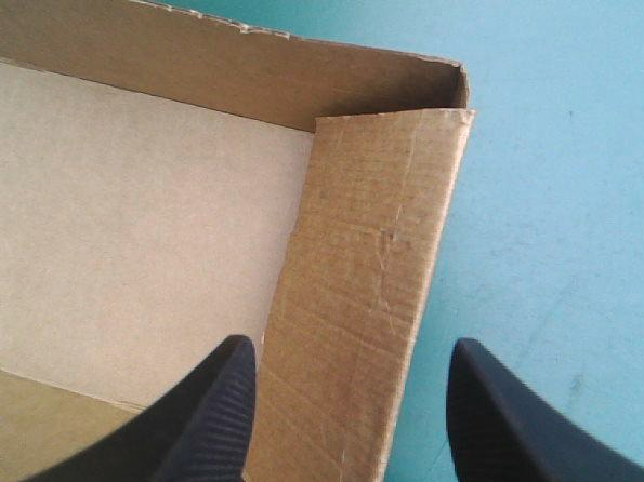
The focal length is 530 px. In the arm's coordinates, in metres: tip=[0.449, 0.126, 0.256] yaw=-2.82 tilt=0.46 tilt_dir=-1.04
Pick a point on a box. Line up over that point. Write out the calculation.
Box: pixel (214, 177)
Spot straight below the gripper: (377, 322)
Gap right in the image ≈ -0.092 m
Gap up in the image ≈ 0.078 m
Image right, in the arm's axes = (cos(yaw), sin(yaw)) = (cos(-2.82), sin(-2.82)) = (-0.949, -0.316)
Image up, in the arm's axes = (-sin(yaw), cos(yaw)) = (0.316, -0.949)
Move = gap right × image right + gap up × image up = -0.092 × (-0.949, -0.316) + 0.078 × (0.316, -0.949) = (0.112, -0.045) m
Target = tip + move = (0.449, 0.126) + (0.112, -0.045) = (0.561, 0.081) m
Length of the move = √(0.112² + (-0.045)²) = 0.121 m
Already lined up (within 0.02 m)? 0.121 ≥ 0.02, so no
